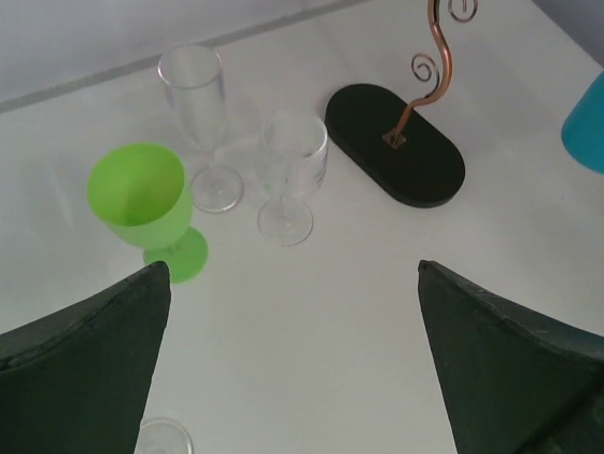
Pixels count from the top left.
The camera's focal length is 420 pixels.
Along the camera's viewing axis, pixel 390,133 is 57.6 centimetres out.
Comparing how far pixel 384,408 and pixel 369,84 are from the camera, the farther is pixel 369,84.
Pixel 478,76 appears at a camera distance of 66.0 centimetres.
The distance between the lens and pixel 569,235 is 54.7 centimetres.
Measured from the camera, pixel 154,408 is 43.1 centimetres away.
